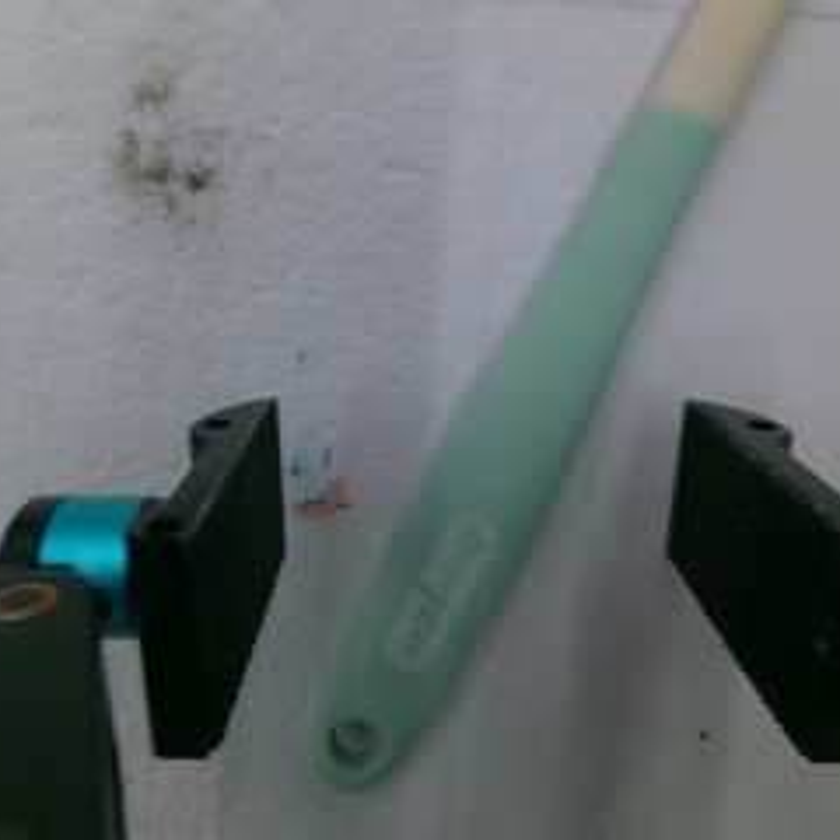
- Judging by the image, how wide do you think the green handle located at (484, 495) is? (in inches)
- 0.7 inches.
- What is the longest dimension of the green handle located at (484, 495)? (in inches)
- 4.3 inches.
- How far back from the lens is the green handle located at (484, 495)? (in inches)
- 4.4 inches.
